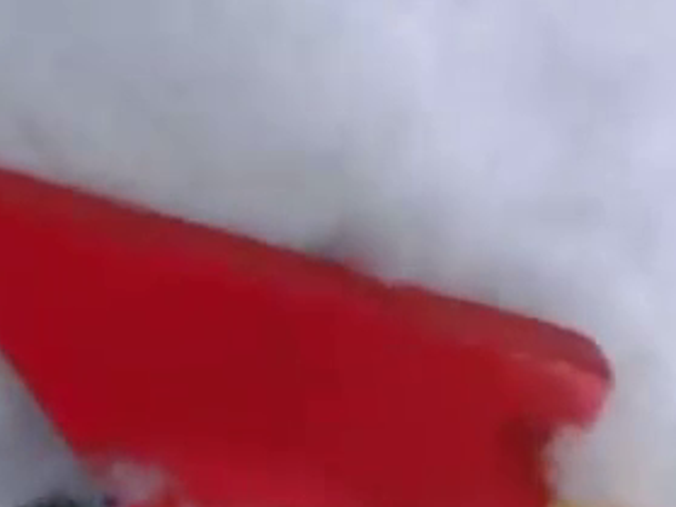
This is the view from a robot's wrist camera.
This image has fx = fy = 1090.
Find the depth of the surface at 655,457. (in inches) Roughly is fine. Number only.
5
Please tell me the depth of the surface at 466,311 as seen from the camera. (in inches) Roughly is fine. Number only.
5
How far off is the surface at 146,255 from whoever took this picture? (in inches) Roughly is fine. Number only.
4
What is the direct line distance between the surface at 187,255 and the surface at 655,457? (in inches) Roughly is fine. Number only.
2
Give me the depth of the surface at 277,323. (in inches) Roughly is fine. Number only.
4
